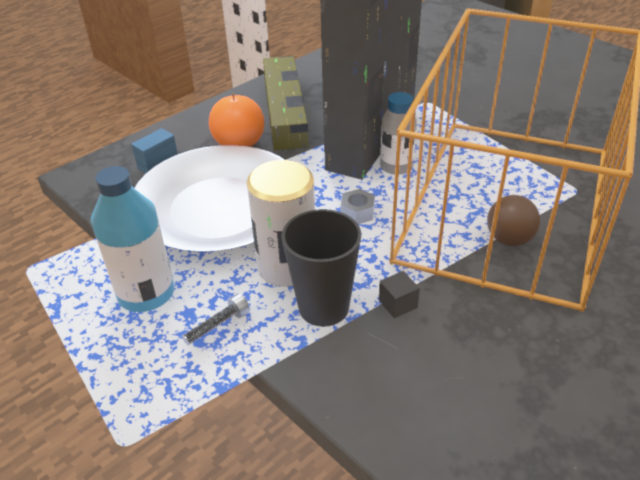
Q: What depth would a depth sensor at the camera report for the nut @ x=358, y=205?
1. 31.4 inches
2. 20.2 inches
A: 1
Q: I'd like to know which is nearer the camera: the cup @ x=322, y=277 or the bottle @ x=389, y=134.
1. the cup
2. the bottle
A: 1
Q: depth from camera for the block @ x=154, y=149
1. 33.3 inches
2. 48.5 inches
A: 1
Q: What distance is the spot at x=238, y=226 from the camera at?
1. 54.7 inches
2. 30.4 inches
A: 2
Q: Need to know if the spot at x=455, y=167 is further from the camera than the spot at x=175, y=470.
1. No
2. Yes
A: 1
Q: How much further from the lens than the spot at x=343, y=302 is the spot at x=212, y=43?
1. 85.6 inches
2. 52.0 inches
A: 1
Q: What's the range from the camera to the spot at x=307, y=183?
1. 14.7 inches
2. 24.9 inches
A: 2
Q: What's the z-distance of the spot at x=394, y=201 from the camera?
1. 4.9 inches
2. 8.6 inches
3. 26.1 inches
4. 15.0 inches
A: 3
